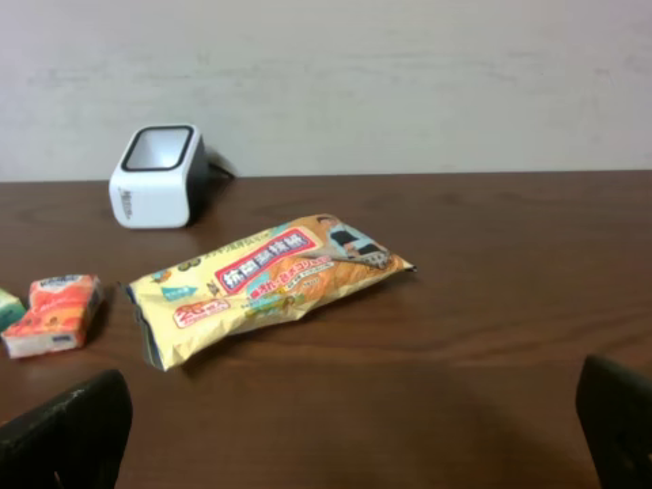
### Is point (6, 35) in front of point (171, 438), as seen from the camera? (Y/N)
N.

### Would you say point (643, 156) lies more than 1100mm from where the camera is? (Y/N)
N.

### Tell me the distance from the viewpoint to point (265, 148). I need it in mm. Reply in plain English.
About 597mm.

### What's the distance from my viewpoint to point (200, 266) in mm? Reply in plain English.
363mm or so.

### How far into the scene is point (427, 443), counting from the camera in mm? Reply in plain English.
About 259mm.

